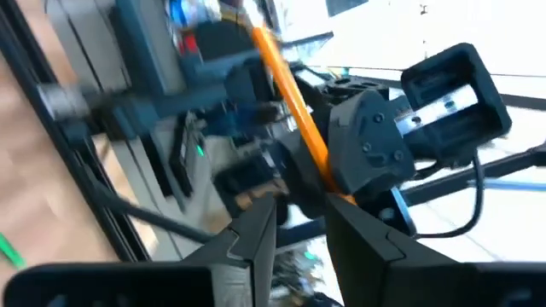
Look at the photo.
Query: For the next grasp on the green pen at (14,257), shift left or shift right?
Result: left
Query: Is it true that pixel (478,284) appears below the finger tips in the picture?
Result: yes
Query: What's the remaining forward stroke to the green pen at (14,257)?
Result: around 194 millimetres
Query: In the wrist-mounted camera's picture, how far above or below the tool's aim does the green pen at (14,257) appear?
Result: down by 192 millimetres
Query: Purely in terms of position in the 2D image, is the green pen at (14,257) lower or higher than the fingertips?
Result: lower
